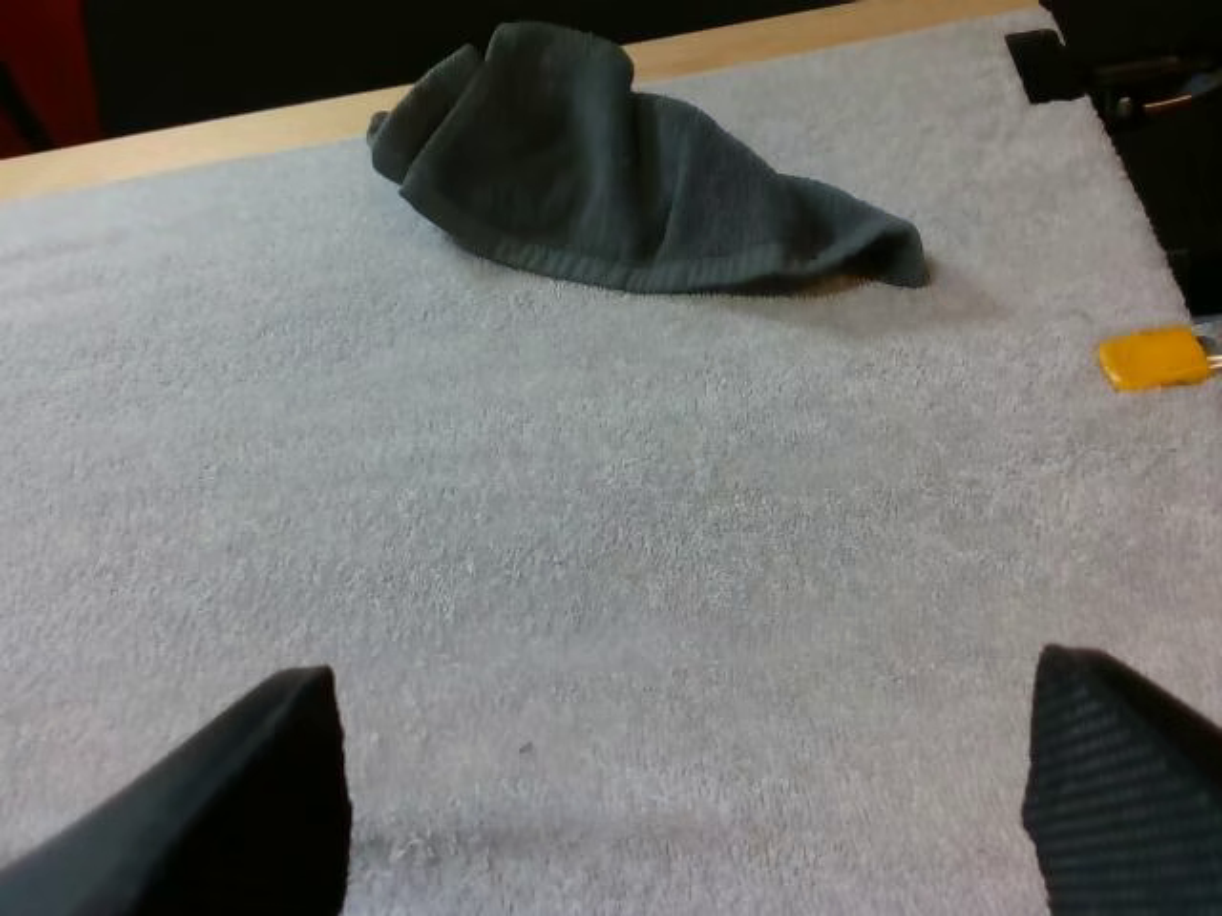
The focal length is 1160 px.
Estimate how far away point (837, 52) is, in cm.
64.6
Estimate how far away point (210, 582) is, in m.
0.464
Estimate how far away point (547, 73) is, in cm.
58.2
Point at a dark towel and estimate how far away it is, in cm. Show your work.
Position in the image: (562, 172)
Opposite edges: (598, 283), (701, 113)
Size in pixels = √((701 − 598)² + (283 − 113)²) = 199 px
Actual size ≈ 9.9 cm
Distance = focal length × actual size ÷ size in pixels = 1160 × 9.9 ÷ 199 = 57.7 cm
